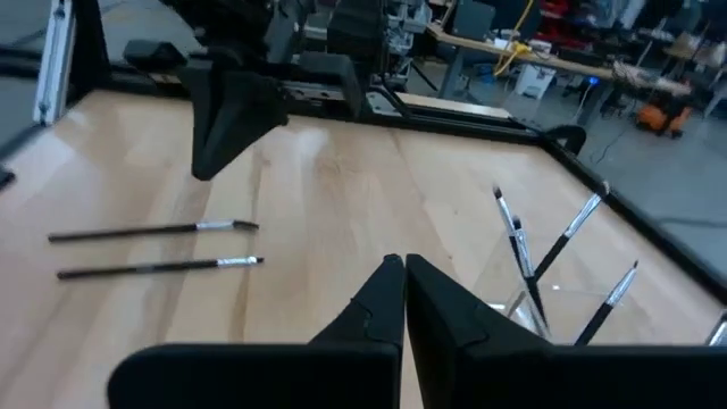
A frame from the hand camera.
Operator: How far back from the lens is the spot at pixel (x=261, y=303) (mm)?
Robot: The spot at pixel (x=261, y=303) appears at a camera distance of 275 mm.
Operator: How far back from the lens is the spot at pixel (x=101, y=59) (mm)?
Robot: The spot at pixel (x=101, y=59) appears at a camera distance of 482 mm.
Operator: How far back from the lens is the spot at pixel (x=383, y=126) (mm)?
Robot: The spot at pixel (x=383, y=126) appears at a camera distance of 595 mm.
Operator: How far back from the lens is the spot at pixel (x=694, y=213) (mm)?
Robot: The spot at pixel (x=694, y=213) appears at a camera distance of 2612 mm.
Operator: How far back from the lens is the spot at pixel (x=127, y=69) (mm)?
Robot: The spot at pixel (x=127, y=69) appears at a camera distance of 520 mm.
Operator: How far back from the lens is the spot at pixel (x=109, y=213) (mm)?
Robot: The spot at pixel (x=109, y=213) appears at a camera distance of 316 mm.
